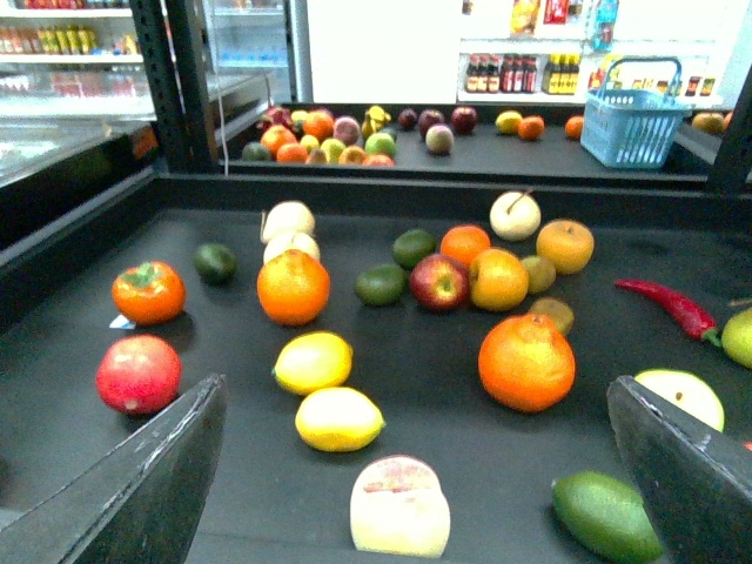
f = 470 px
Prompt: Compute the x-y correction (gripper frame, no approach) needed to point the gripper at the lemon seen at 338,418.
(A) 4 centimetres right, then 26 centimetres down
(B) 4 centimetres left, then 26 centimetres up
(C) 4 centimetres left, then 26 centimetres down
(D) 4 centimetres right, then 26 centimetres up
Response: (C) 4 centimetres left, then 26 centimetres down

Prompt: Does the TCP fall short of the rounder yellow fruit seen at 311,362 after 48 centimetres along its heading?
(A) No
(B) Yes
Response: (A) No

Prompt: Advance the TCP 11 centimetres along its approach direction: would it remain short of the lemon seen at 338,418?
(A) Yes
(B) No
Response: (A) Yes

